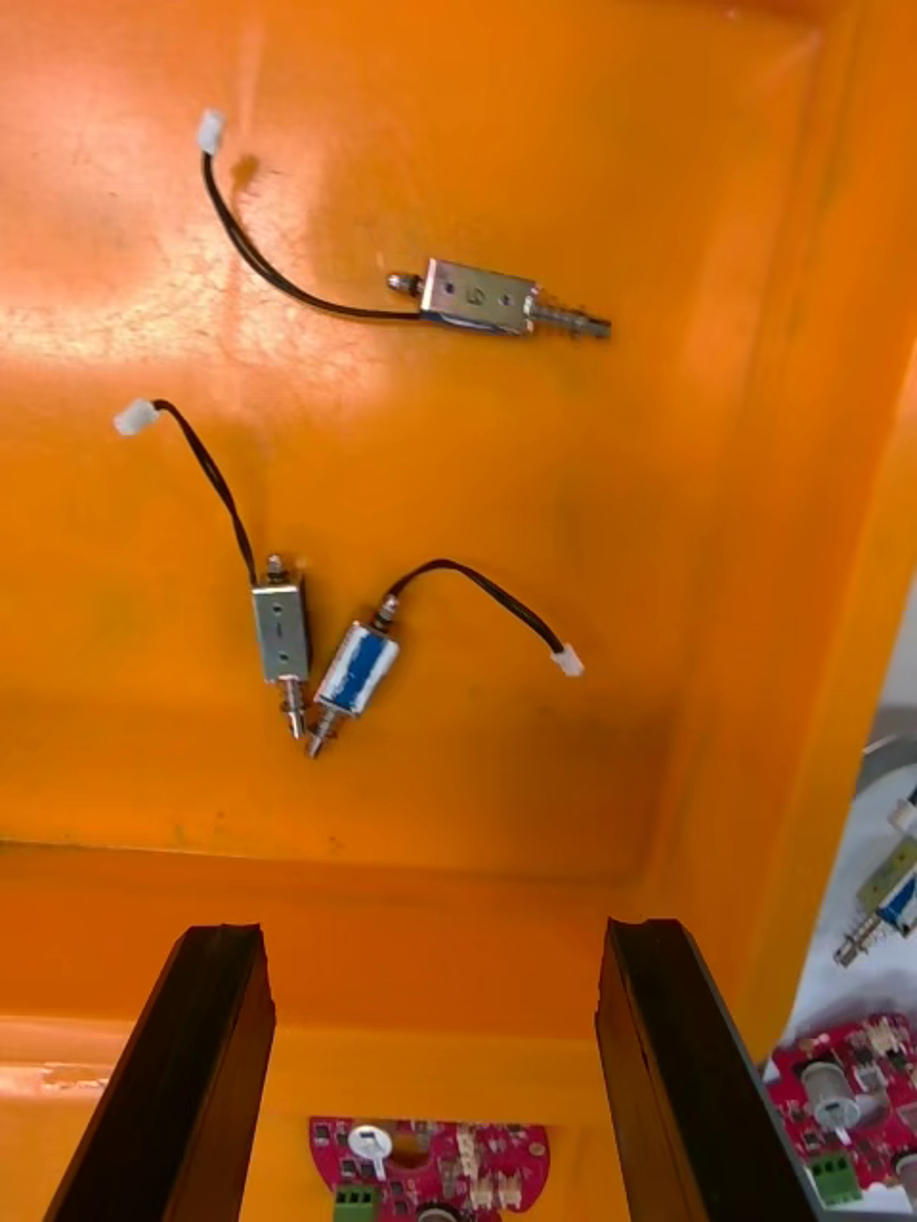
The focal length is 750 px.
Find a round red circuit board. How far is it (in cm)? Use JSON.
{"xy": [430, 1163], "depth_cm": 28.4}
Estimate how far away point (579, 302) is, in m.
0.214
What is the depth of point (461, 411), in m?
0.220
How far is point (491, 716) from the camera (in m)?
0.246
